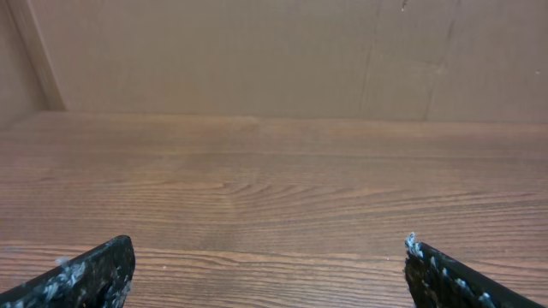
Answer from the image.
Q1. Please verify whether the lens is less than 73 cm from the surface at (x=94, y=28).
A1. yes

Q2. Please verify whether the lens is less than 30 cm from the surface at (x=509, y=88).
A2. no

Q3. Please verify whether the lens is less than 80 cm from the surface at (x=469, y=167).
A3. yes

